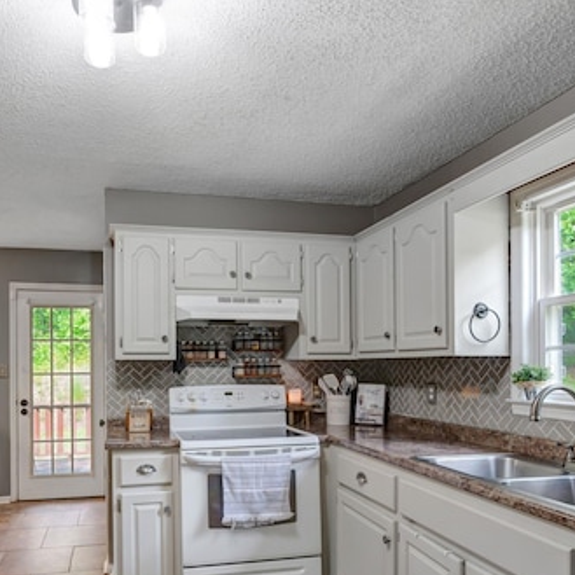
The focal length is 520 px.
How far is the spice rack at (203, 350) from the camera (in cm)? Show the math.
Opposite edges: (179, 352), (227, 352)
True size ≈ 31.6 cm
Size in pixels = 227 - 179 = 48 px
Depth = focal length × true size / size in pixels = 520 × 31.6 / 48 = 342.3 cm
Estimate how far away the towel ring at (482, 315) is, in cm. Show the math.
Opposite edges: (483, 302), (483, 344)
True size ≈ 19.5 cm
Size in pixels = 344 - 302 = 42 px
Depth = focal length × true size / size in pixels = 520 × 19.5 / 42 = 241.4 cm
